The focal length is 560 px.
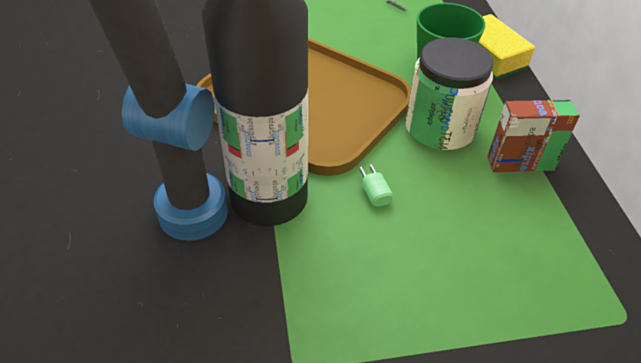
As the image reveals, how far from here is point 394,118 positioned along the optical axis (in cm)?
70.7

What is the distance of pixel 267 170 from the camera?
54.2 cm

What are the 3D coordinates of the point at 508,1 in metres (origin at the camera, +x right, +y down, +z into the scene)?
(0.491, -0.470, 1.461)

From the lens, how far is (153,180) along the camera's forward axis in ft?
2.13

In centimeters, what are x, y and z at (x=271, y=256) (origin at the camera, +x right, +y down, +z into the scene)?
(-5.0, 7.8, 58.0)

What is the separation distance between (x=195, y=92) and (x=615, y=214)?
0.47m

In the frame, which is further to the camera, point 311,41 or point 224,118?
point 311,41

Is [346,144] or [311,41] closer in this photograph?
[346,144]

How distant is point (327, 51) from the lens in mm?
810

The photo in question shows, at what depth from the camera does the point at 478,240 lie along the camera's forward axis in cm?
59.8

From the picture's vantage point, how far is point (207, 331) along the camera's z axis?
521mm

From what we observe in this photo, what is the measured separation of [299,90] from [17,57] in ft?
1.74

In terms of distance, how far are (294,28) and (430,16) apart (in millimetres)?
374

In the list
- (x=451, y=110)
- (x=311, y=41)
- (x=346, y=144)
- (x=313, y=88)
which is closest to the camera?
(x=451, y=110)

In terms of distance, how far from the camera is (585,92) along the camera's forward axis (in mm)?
1161

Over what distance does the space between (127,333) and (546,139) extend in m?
0.48

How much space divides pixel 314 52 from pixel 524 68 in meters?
0.30

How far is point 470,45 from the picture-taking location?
2.143 feet

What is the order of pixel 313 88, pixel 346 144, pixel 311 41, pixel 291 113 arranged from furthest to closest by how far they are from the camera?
pixel 311 41, pixel 313 88, pixel 346 144, pixel 291 113

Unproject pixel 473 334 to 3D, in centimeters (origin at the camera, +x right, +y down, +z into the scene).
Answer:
(14.3, 14.3, 52.4)

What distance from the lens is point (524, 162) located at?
656mm

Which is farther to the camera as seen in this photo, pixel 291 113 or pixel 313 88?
pixel 313 88

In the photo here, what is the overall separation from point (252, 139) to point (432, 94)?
232 millimetres
